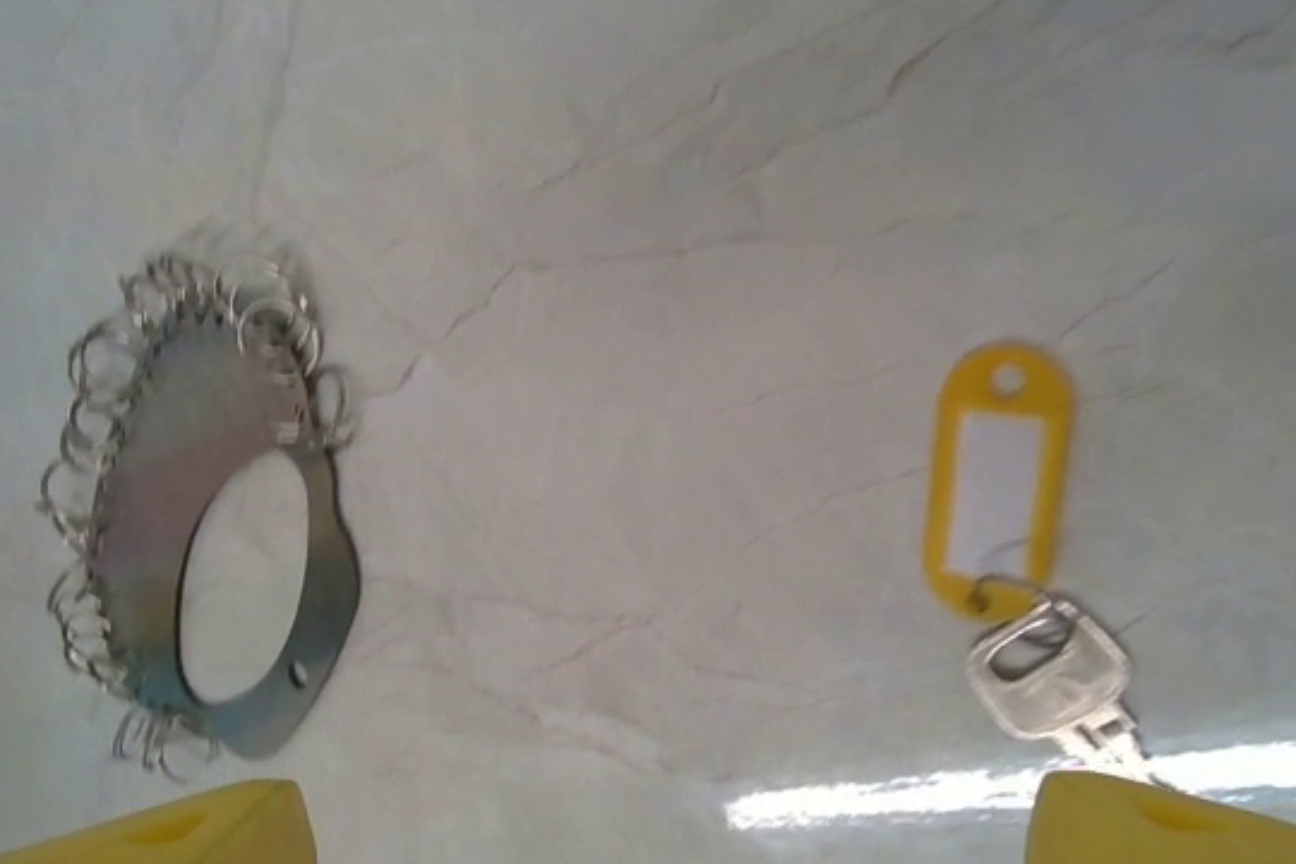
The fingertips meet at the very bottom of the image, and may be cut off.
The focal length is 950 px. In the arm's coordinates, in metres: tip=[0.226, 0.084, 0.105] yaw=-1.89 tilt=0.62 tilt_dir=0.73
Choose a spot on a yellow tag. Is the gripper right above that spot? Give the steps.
Yellow tag: at (999, 476)
Spot straight below the gripper: (938, 582)
Offset right in the picture ≈ 0.010 m
Offset up in the picture ≈ 0.020 m
Picture right, in the arm's axes = (cos(yaw), sin(yaw)) = (cos(-1.89), sin(-1.89)) = (-0.314, -0.949)
Picture up, in the arm's axes = (-sin(yaw), cos(yaw)) = (0.949, -0.314)
Move = offset right * picture right + offset up * picture up = 0.010 * (-0.314, -0.949) + 0.020 * (0.949, -0.314) = (0.016, -0.016) m
New position = tip + move = (0.226, 0.084) + (0.016, -0.016) = (0.242, 0.068) m
Length of the move = sqrt(0.016^2 + (-0.016)^2) = 0.023 m
Lined up (within 0.02 m)? 0.023 >= 0.02, so no
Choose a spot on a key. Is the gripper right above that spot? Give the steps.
Key: at (1052, 682)
Spot straight below the gripper: (938, 582)
Offset right in the picture ≈ 0.020 m
Offset up in the picture ≈ -0.016 m
Picture right, in the arm's axes = (cos(yaw), sin(yaw)) = (cos(-1.89), sin(-1.89)) = (-0.314, -0.949)
Picture up, in the arm's axes = (-sin(yaw), cos(yaw)) = (0.949, -0.314)
Move = offset right * picture right + offset up * picture up = 0.020 * (-0.314, -0.949) + (-0.016) * (0.949, -0.314) = (-0.021, -0.014) m
New position = tip + move = (0.226, 0.084) + (-0.021, -0.014) = (0.205, 0.070) m
Length of the move = sqrt((-0.021)^2 + (-0.014)^2) = 0.025 m
Lined up (within 0.02 m)? 0.025 >= 0.02, so no
